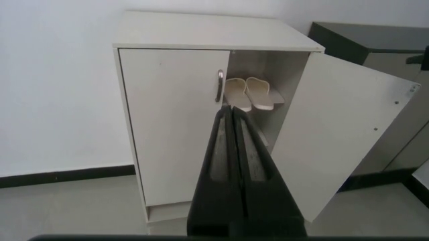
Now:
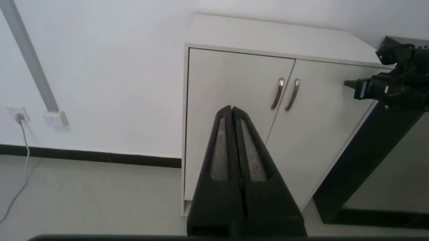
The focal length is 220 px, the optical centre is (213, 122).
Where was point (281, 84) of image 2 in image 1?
[221, 75]
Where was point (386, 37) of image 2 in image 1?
[313, 23]
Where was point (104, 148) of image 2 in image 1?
[49, 168]
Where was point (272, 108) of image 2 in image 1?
[217, 101]
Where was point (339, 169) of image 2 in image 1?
hidden
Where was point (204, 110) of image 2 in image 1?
[148, 112]
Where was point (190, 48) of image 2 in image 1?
[119, 49]
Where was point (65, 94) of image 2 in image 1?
out of view
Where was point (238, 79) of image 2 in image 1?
[177, 76]
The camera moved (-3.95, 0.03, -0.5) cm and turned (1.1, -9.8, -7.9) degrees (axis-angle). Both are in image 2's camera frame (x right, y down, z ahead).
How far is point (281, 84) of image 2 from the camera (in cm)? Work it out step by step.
Same point in image 1: (221, 75)
Lens distortion: small
Without the rotation = (221, 75) rotated by (-1.1, 9.8, 7.9) degrees = (265, 83)
Shift in x = 265 - 281 = -16 px
Pixels from centre = 265 - 213 = 52 px
Depth = (focal length · move right - pixels from centre · move ahead) / shift = (220 · (-3.95) - 52 · (-0.5)) / (-16) = (-869 - (-26)) / (-16) = -843 / (-16) = 52.7 cm
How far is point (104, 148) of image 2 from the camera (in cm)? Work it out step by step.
Same point in image 1: (49, 168)
Lens distortion: small
Without the rotation = (49, 168) rotated by (-1.1, 9.8, 7.9) degrees = (97, 149)
Shift in x = 97 - 104 = -7 px, too small to triangulate
Depth ≈ 105.5 cm
